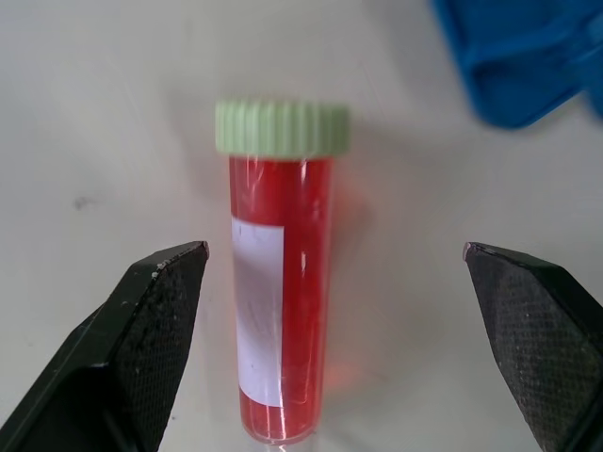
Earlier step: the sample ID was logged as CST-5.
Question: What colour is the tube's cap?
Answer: The cap is light green.

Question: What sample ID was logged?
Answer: The logged sample ID was CST-5.

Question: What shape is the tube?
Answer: The tube is a long, narrow cylinder.

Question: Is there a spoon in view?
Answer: No, there's no spoon.

Question: How far is point (93, 360) from where the picture was taken in mm? Roughly is fine.
Answer: 56 millimetres

